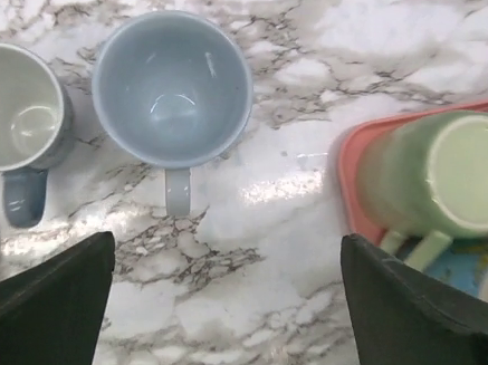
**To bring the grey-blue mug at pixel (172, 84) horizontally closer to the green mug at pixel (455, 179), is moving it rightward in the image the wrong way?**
No

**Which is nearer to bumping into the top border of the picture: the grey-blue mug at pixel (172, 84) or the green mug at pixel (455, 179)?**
The grey-blue mug

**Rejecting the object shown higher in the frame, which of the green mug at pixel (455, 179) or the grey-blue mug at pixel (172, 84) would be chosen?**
The green mug

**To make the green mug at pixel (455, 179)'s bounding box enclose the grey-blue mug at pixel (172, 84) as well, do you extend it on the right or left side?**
Left

